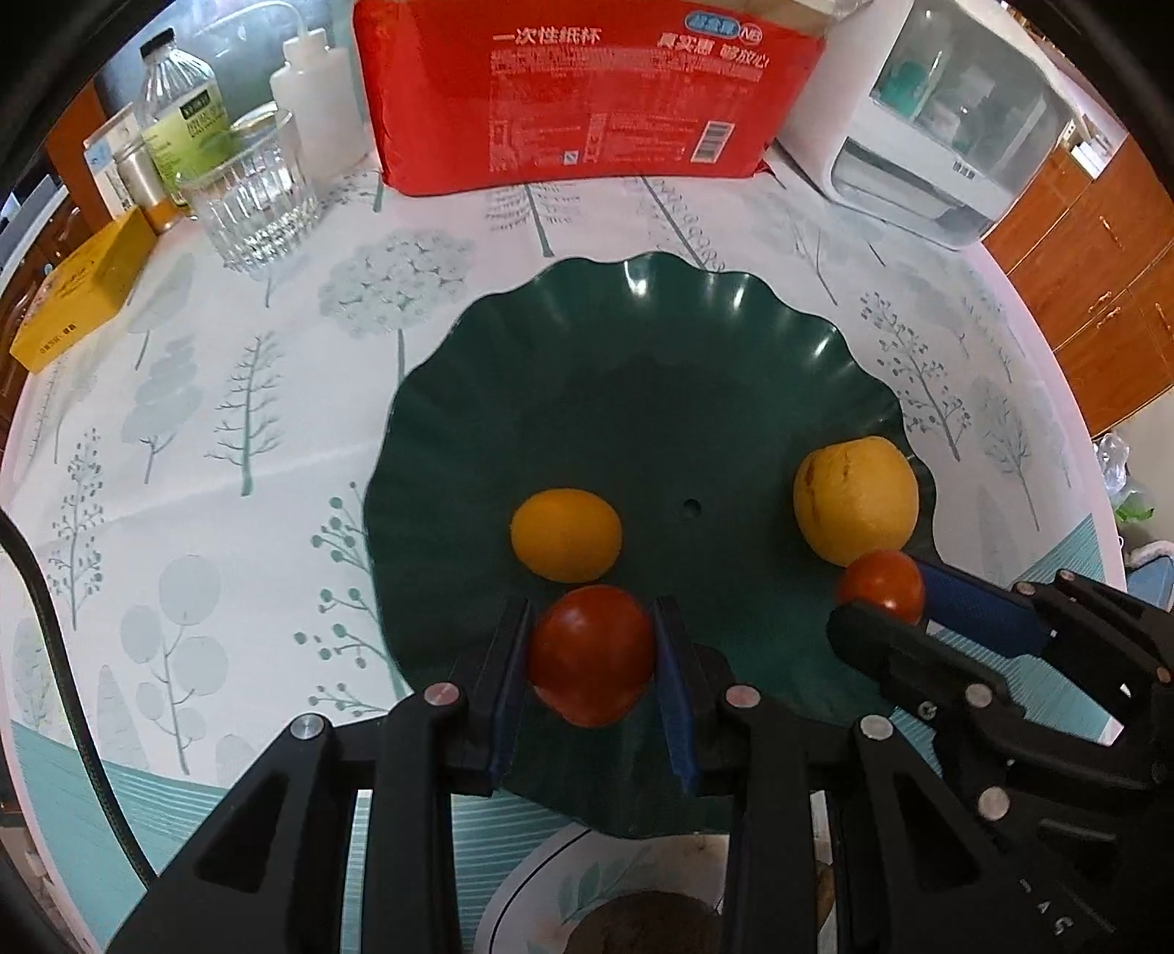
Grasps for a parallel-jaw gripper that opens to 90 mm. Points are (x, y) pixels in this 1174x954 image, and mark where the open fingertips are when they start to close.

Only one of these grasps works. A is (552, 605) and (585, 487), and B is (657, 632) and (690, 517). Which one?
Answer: A

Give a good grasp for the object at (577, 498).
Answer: [[541, 613], [588, 478]]

